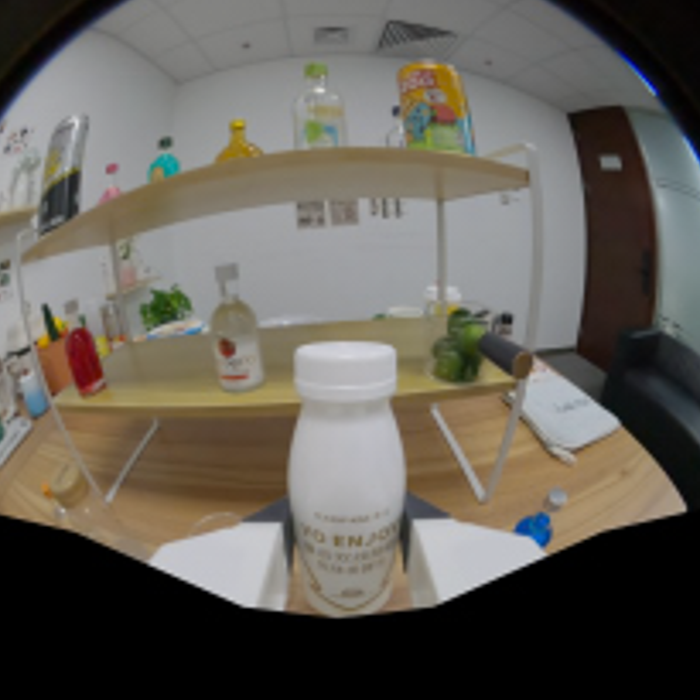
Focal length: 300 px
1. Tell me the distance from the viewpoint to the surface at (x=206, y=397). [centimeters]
Approx. 21.7 centimeters.
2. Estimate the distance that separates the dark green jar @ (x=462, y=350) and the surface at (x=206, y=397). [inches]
Approx. 7.9 inches.
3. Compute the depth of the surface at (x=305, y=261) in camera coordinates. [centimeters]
Approx. 192.3 centimeters.
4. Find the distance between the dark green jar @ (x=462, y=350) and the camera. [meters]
Approx. 0.211 meters.
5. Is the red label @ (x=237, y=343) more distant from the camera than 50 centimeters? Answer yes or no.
No.
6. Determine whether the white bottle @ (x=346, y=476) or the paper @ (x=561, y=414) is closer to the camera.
The white bottle.
